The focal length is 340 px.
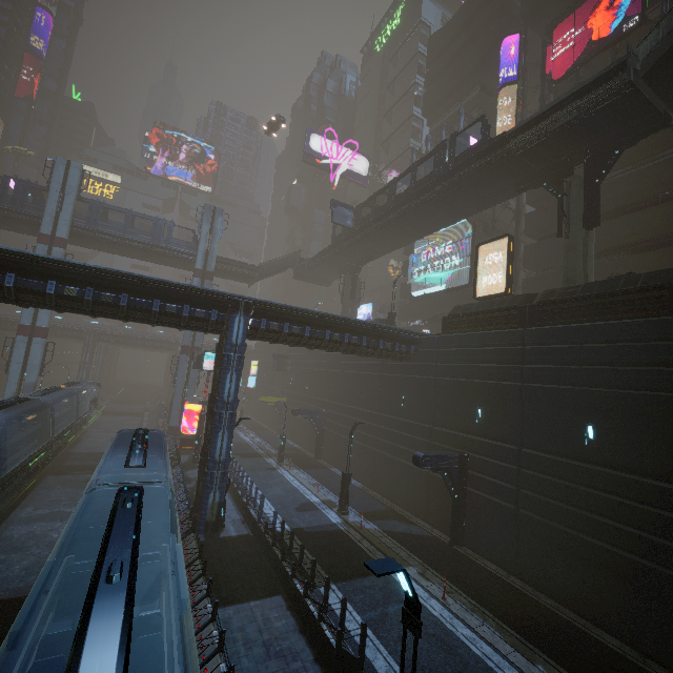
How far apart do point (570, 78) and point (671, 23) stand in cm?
1474

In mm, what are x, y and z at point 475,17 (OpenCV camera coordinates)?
(16860, -38619, 40719)

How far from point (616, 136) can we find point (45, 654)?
92.4ft

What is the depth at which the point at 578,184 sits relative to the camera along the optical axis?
19.0 meters

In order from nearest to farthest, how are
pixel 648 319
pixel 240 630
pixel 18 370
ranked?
pixel 240 630
pixel 648 319
pixel 18 370

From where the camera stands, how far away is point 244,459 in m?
31.4

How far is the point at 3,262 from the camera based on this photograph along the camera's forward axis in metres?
13.6

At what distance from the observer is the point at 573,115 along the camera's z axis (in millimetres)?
17688

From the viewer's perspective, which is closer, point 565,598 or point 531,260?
point 565,598

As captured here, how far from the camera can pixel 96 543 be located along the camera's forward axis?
806 centimetres

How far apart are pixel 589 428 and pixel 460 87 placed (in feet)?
145

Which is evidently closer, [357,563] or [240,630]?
[240,630]

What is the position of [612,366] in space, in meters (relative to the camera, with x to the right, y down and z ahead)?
(11.38, 1.24, 13.88)

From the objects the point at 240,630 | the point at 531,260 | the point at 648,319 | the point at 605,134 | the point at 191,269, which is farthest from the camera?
the point at 191,269

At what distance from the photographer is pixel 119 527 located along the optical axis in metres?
6.43

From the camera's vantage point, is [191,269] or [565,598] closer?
[565,598]

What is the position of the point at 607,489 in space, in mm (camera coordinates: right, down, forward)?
(10650, 6018, 13234)

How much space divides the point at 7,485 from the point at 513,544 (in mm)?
24864

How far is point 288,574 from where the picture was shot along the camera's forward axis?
13.0 m

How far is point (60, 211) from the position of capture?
34.4 metres

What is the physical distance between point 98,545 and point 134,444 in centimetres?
496

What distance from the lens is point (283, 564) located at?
1359cm

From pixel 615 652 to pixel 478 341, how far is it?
43.9 ft
